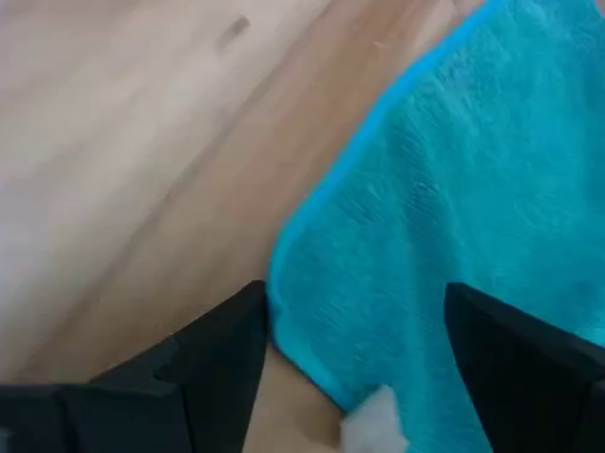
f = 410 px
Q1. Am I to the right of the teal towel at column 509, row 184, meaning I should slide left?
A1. no

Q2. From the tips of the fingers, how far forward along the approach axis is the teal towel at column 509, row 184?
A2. 5.3 centimeters

